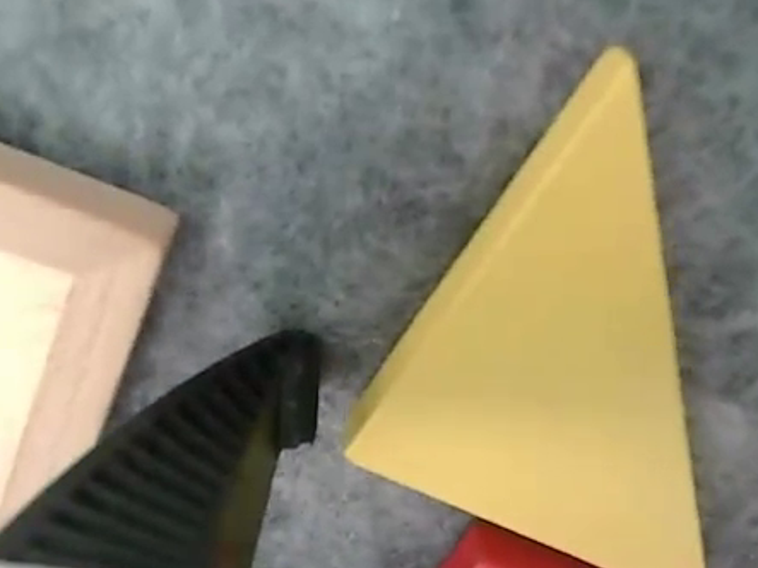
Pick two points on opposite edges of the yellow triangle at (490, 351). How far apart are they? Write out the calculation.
Physical size ≈ 4.1 cm
Edges: (382, 366), (672, 326)
Apparent size = √((672 − 382)² + (366 − 326)²) = 293 px
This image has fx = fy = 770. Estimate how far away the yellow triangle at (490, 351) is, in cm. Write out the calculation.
Distance from the camera = focal length × physical size ÷ apparent size = 770 × 4.1 ÷ 293 = 10.8 cm
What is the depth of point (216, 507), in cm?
8.7
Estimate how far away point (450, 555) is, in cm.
13.8
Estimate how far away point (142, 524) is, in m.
0.084
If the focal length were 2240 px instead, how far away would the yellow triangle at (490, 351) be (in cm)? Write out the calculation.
Distance from the camera = focal length × physical size ÷ apparent size = 2240 × 4.1 ÷ 293 = 31.3 cm
